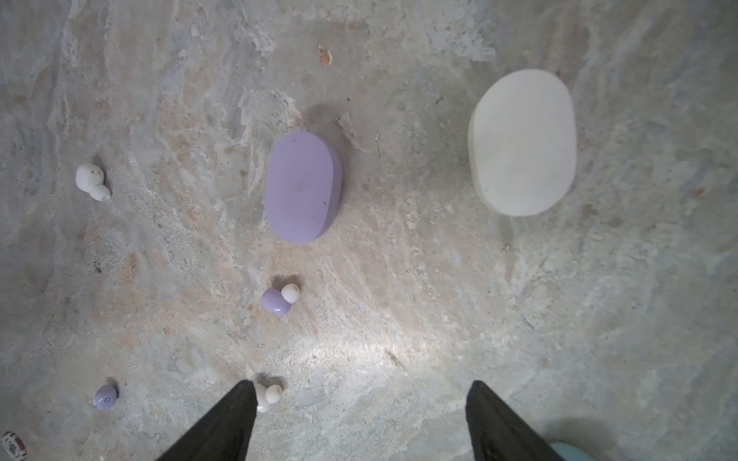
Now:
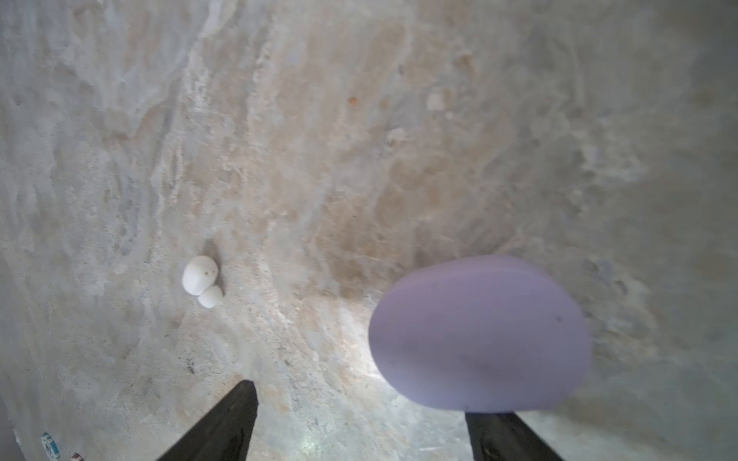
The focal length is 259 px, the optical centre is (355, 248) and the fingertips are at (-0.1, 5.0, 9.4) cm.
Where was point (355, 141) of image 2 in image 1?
[165, 62]
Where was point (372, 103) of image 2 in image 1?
[168, 39]
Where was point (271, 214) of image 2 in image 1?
[131, 122]
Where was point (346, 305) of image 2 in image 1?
[182, 165]
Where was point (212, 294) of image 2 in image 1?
[101, 189]
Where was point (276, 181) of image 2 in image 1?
[129, 99]
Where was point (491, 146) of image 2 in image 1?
[222, 49]
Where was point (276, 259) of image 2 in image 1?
[139, 152]
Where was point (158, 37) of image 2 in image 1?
[41, 23]
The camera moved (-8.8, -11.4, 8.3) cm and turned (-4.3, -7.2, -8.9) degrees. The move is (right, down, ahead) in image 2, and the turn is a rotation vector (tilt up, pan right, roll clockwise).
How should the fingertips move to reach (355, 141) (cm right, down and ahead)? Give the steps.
Same point in image 1: (165, 62)
Lens distortion: small
With the camera's turn undone = (165, 62) rotated by (4.3, 7.2, 8.9) degrees = (232, 21)
Disparity in x = 232 − 355 = -123 px
Pixels from centre = 232 − 355 = -123 px
Depth = (focal length × move right − pixels from centre × move ahead) / disparity = (259 × (-8.8) − (-123) × 8.3) / (-123) = (-2279.2 − (-1020.9)) / (-123) = -1258.3 / (-123) = 10.2 cm
Right of the camera ≈ 0.0 cm
Down from the camera ≈ -4.0 cm
Offset = (right, down, depth) − fingertips = (0.0, -4.0, 10.2) − (-0.1, 5.0, 9.4) = (0.1, -9.0, 0.8) cm
Between the fingers? no
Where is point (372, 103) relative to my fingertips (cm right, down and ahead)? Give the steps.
Same point in image 1: (168, 39)
Lens distortion: small
With the camera's turn undone = (168, 39) rotated by (4.3, 7.2, 8.9) degrees = (238, -3)
Disparity in x = 238 − 372 = -134 px
Pixels from centre = 238 − 355 = -117 px
Depth = (focal length × move right − pixels from centre × move ahead) / disparity = (259 × (-8.8) − (-117) × 8.3) / (-134) = (-2279.2 − (-971.1)) / (-134) = -1308.1 / (-134) = 9.8 cm
Right of the camera ≈ 0.6 cm
Down from the camera ≈ -5.1 cm
Offset = (right, down, depth) − fingertips = (0.6, -5.1, 9.8) − (-0.1, 5.0, 9.4) = (0.7, -10.1, 0.4) cm
Between the fingers? no
